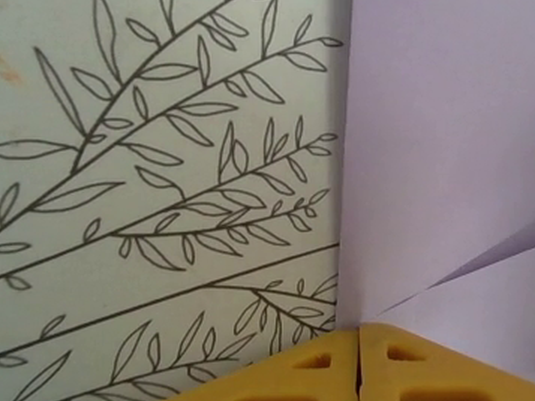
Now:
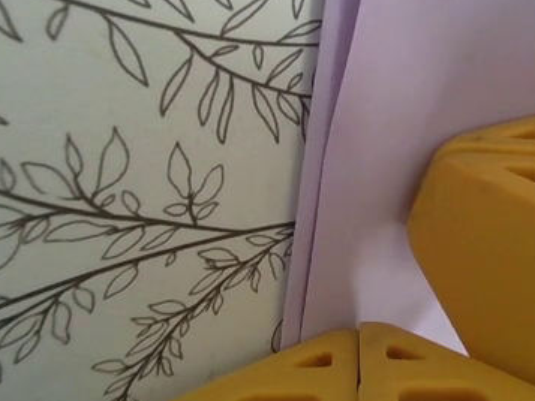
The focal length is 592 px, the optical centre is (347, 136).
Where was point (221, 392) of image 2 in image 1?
on the gripper
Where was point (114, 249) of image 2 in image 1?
out of view
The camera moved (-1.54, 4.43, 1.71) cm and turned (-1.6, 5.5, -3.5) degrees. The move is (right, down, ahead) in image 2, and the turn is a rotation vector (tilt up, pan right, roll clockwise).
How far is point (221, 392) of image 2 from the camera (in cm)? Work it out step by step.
In image 1: it moves with the camera, so can't triangulate
Depth ~ 7.0 cm
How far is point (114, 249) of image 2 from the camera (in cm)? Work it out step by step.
In image 1: out of view, so can't triangulate
Depth ~ 6.3 cm
